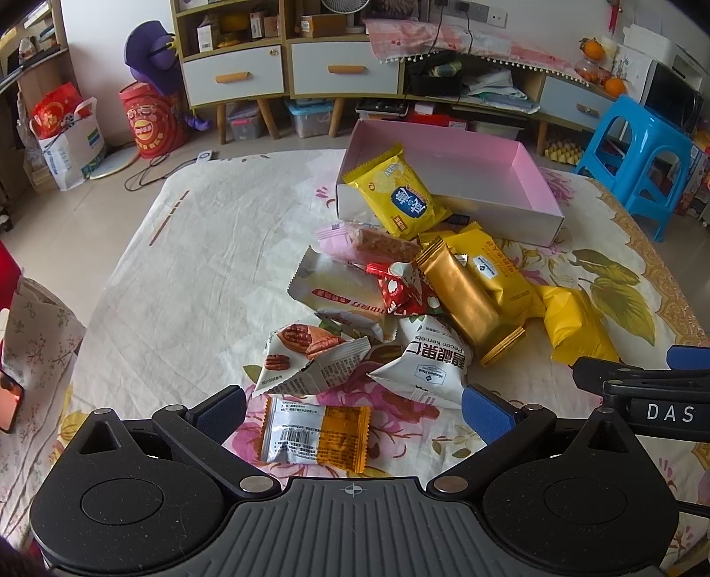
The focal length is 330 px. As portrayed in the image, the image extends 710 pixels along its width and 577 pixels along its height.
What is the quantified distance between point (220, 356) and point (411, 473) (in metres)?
0.17

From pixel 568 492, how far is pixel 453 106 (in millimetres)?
1260

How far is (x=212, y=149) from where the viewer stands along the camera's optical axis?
3.684 feet

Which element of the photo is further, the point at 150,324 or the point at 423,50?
the point at 423,50

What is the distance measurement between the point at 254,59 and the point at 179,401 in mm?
1108

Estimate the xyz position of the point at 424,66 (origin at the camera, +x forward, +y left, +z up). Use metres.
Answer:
(0.879, -0.230, 0.808)

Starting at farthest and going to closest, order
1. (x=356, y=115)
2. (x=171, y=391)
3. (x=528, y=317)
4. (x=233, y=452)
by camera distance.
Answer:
(x=356, y=115) → (x=528, y=317) → (x=171, y=391) → (x=233, y=452)

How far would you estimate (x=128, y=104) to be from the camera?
0.91m

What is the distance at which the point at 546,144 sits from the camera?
1148 millimetres

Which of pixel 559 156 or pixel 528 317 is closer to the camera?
pixel 528 317

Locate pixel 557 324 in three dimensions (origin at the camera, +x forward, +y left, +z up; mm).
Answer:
(229, -160, -14)

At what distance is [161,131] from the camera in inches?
41.58

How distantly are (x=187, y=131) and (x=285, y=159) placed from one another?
1.09 metres

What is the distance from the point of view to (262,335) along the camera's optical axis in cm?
26.9

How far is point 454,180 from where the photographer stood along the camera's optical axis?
0.40m

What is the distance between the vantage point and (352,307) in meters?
0.24

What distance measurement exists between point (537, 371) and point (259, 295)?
0.830ft

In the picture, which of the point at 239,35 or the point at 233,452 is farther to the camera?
the point at 239,35

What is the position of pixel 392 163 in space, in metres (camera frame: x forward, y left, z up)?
(0.287, -0.034, 0.134)

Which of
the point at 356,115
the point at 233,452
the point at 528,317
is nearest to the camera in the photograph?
the point at 233,452

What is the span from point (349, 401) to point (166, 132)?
4.571 feet

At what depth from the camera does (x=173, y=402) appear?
0.23 m

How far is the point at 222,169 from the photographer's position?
1.393 ft
